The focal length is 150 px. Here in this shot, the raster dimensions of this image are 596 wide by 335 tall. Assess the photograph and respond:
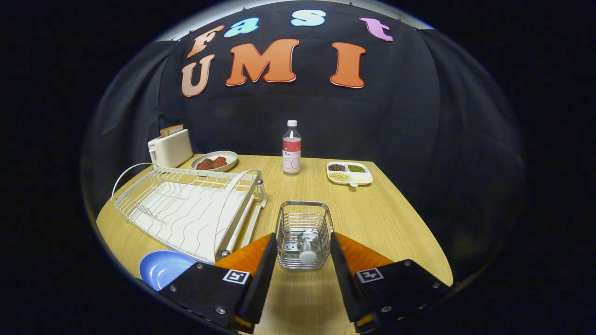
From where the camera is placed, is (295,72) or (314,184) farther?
(295,72)

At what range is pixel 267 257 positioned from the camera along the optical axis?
0.100 m

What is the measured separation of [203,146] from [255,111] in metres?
0.376

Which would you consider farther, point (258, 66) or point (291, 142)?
point (258, 66)

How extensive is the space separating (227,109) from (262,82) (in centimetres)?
21.9

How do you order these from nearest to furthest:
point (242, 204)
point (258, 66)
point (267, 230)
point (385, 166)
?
1. point (242, 204)
2. point (267, 230)
3. point (258, 66)
4. point (385, 166)

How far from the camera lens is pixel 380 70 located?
452mm

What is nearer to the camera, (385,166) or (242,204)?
(242,204)

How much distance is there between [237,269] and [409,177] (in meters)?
0.845

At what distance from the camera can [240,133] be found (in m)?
0.649

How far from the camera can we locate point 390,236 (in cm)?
24.8

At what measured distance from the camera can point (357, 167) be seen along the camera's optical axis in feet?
1.744

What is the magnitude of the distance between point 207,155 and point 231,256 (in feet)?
1.923

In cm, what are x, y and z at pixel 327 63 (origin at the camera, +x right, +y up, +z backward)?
(10.3, 52.1, -46.7)

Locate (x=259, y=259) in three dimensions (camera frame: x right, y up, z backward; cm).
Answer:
(-3.2, -7.3, -9.3)

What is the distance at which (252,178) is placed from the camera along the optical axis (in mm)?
329

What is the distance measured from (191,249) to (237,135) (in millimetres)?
605

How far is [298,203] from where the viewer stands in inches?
8.62

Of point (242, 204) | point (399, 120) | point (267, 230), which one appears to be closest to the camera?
point (242, 204)

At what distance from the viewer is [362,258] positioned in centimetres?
8.7

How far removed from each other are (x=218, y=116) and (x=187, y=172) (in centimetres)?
43.5

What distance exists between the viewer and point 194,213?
27.5 centimetres

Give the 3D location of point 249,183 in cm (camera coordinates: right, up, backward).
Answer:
(-15.3, -3.2, -42.6)
